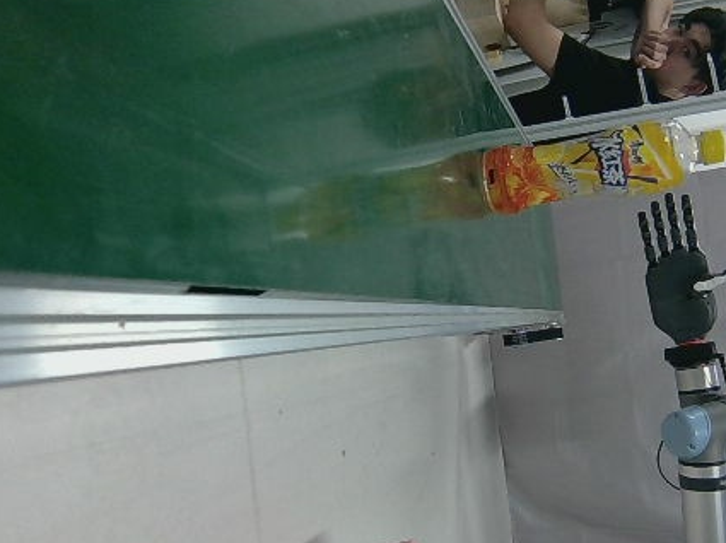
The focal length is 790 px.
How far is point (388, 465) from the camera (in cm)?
100.0
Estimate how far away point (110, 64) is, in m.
0.180
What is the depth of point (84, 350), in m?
0.169
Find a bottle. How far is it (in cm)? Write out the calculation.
Location: (532, 181)
Opposite edges: (600, 135), (608, 194)
Apparent size = √((608 − 600)² + (194 − 135)²) = 60 px
True size ≈ 6.3 cm
Distance = focal length × true size / apparent size = 790 × 6.3 / 60 = 83.0 cm
